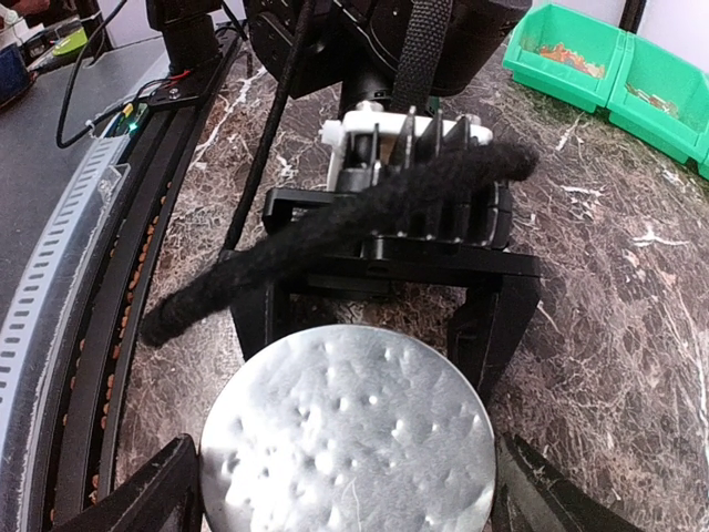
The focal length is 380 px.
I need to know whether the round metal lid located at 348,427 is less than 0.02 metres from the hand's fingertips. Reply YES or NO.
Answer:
YES
